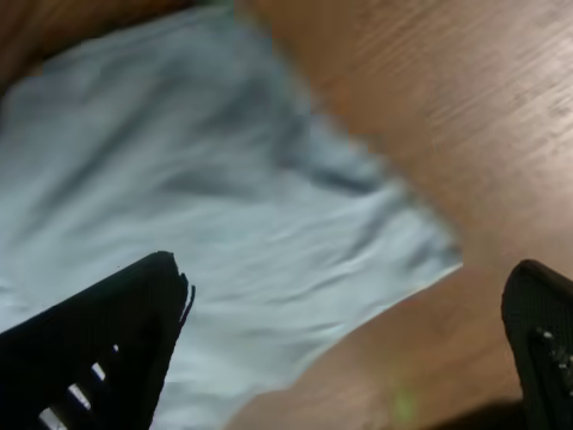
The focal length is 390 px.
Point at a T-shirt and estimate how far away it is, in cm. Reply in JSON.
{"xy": [182, 204], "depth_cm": 16.4}
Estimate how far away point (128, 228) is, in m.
0.169
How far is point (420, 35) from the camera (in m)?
0.132
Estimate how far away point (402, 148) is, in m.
0.154
